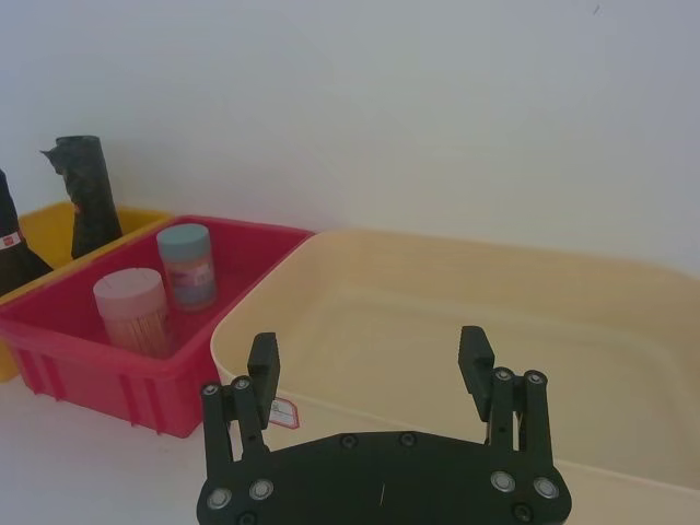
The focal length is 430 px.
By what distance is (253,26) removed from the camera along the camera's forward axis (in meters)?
0.396

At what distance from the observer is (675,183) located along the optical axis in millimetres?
340

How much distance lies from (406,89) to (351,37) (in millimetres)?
64

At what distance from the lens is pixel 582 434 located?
0.311 meters

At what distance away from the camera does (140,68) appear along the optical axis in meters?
0.455

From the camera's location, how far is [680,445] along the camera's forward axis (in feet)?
0.991

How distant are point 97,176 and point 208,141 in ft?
0.398

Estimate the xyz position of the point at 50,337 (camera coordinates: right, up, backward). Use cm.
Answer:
(-20.7, -5.2, -29.3)

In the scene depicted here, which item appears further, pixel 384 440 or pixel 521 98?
pixel 521 98

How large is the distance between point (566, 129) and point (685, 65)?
0.271 feet

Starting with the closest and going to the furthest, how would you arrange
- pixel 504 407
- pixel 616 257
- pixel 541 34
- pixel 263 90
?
pixel 504 407 → pixel 541 34 → pixel 616 257 → pixel 263 90

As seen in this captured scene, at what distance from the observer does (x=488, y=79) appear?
349mm

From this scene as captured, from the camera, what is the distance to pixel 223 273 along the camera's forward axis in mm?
500

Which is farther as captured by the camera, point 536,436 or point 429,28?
point 429,28

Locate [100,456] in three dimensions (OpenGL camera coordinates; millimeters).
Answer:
(-171, -133, -290)

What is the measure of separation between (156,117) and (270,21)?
0.178 meters

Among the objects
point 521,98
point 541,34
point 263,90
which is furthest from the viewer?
point 263,90

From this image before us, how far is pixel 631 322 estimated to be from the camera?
1.298 feet

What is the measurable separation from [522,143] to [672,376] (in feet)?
0.758

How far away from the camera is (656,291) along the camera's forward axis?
383mm

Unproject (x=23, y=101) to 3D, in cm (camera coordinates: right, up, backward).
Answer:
(-40.1, 19.7, -52.0)

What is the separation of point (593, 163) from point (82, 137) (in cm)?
49.0
